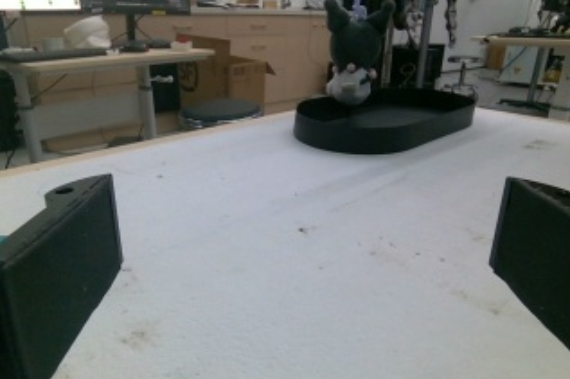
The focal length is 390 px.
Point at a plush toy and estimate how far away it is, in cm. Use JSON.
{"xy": [355, 40], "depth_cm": 47.6}
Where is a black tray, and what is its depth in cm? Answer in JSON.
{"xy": [427, 106], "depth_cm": 61.6}
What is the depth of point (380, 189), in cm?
32.9
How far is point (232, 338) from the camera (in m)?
0.18
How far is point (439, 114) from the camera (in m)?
0.59
